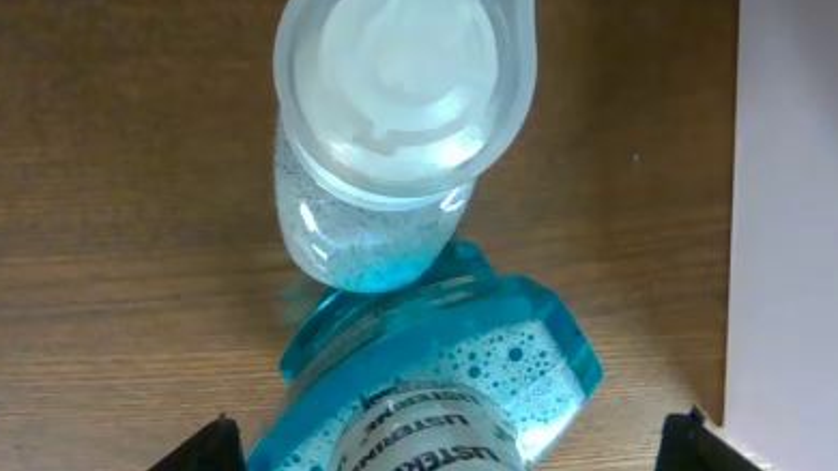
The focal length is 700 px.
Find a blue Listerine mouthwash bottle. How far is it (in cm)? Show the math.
Position in the image: (443, 370)
Edges: (288, 400), (555, 441)
Apparent size = √((555 − 288)² + (441 − 400)²) = 270 px
Physical size ≈ 5.0 cm
Depth = focal length × physical size ÷ apparent size = 700 × 5.0 ÷ 270 = 13.0 cm
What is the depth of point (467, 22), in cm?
9.1
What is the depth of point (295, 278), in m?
0.25
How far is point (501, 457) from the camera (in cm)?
9.1
